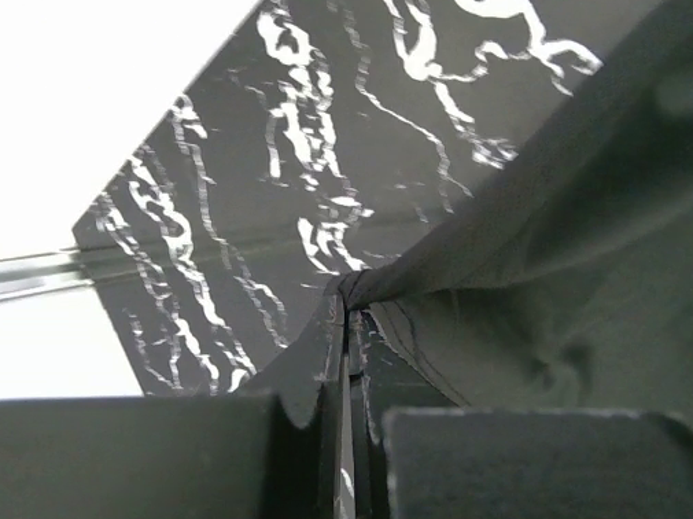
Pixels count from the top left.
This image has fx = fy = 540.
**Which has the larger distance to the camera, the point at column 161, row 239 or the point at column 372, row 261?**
the point at column 161, row 239

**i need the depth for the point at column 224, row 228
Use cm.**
~36.1 centimeters

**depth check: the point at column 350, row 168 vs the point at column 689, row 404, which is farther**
the point at column 350, row 168

